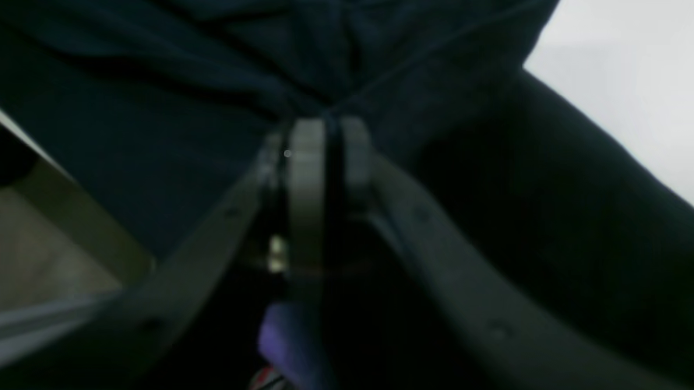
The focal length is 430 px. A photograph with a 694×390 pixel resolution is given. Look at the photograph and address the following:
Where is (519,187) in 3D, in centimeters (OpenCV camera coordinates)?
(6.9, -0.3, 17.6)

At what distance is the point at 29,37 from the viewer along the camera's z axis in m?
0.25

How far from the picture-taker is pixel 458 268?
7.0cm

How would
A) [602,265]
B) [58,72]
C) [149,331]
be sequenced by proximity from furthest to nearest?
[58,72] > [602,265] > [149,331]

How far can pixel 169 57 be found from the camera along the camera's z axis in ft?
0.68

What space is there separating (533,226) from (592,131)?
47 mm

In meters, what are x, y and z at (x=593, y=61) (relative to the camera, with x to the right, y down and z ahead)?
(0.108, -0.059, 0.191)

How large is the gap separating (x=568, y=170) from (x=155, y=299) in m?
0.16

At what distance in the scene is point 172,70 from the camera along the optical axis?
0.21 meters

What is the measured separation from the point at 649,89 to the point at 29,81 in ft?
1.07

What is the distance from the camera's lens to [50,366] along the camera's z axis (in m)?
0.05

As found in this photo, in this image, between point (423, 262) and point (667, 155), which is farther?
point (667, 155)

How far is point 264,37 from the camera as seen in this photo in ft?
0.66

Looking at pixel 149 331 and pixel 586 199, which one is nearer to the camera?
pixel 149 331

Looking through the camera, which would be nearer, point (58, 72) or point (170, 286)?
point (170, 286)

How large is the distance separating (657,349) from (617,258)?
3.4 cm

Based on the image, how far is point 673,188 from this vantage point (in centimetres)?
18.6

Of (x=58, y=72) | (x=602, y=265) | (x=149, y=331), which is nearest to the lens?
(x=149, y=331)

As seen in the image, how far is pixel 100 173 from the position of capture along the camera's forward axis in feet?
0.70

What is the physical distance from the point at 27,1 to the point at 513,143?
0.29m

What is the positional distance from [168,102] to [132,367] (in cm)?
18.9

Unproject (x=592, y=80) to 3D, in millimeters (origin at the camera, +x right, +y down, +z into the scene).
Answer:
(107, -50, 190)

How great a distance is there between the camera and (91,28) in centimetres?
22.3
